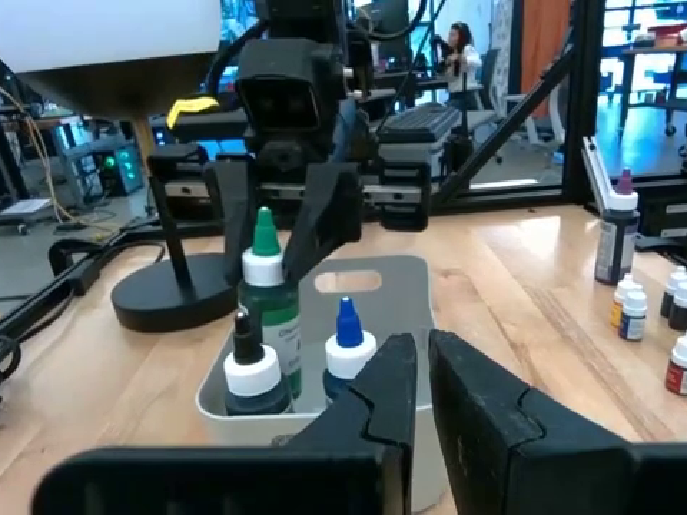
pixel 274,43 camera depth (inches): 10.9
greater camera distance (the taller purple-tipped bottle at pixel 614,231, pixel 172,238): pixel 172,238
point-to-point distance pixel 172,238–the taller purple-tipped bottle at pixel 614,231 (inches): 18.3
